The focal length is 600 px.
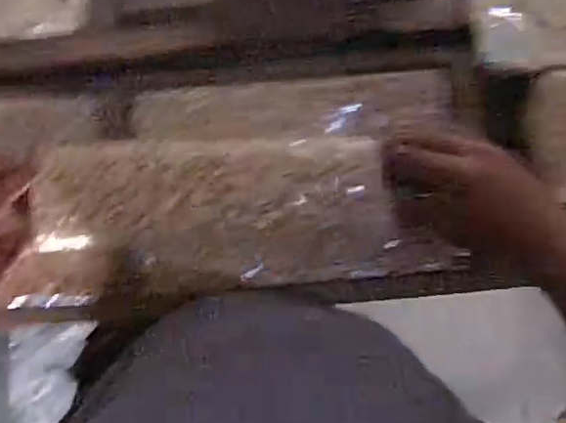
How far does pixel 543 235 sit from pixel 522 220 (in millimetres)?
19

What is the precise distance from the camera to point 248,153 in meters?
0.507

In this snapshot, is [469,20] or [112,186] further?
[469,20]

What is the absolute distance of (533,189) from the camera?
49.1cm

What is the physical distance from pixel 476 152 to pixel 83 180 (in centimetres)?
32.5

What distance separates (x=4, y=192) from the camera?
0.473m

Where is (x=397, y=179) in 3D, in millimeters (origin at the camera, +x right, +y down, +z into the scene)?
(94, -27, 515)

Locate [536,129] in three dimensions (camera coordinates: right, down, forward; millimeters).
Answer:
(229, -75, 577)

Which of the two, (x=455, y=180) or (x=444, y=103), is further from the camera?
(x=444, y=103)

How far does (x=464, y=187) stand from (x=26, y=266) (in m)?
0.365

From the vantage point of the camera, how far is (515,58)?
557 mm

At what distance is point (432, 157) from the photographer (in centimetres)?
50.8

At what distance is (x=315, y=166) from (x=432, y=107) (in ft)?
0.432

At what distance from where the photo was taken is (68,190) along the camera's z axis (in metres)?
0.492

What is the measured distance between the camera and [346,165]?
0.513 meters

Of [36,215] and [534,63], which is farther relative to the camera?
[534,63]

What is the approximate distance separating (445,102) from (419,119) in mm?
27

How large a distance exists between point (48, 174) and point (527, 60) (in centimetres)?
43.0

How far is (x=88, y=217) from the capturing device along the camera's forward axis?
1.627 ft

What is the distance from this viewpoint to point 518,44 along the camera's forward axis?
55.4cm

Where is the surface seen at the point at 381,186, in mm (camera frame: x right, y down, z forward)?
(82, -21, 516)
